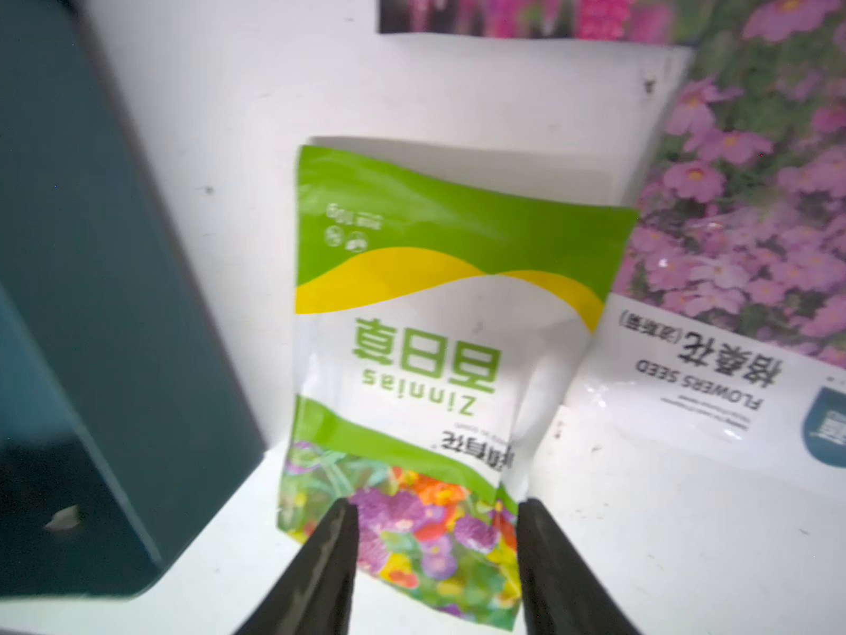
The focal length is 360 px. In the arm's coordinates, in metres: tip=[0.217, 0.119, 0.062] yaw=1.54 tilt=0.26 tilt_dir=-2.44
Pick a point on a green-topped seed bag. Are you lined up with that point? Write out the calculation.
Green-topped seed bag: at (453, 283)
Where the gripper would land: (454, 416)
Gap right in the image ~ -0.002 m
Gap up in the image ~ 0.050 m
Image right, in the arm's axes = (cos(yaw), sin(yaw)) = (cos(1.54), sin(1.54)) = (0.031, 1.000)
Image up, in the arm's axes = (-sin(yaw), cos(yaw)) = (-1.000, 0.031)
Move = gap right * image right + gap up * image up = -0.002 * (0.031, 1.000) + 0.050 * (-1.000, 0.031) = (-0.050, 0.000) m
Goal = tip + move = (0.217, 0.119) + (-0.050, 0.000) = (0.167, 0.119) m
Length of the move = sqrt((-0.050)**2 + 0.000**2) = 0.050 m
Lined up (within 0.02 m)? 0.050 >= 0.02, so no
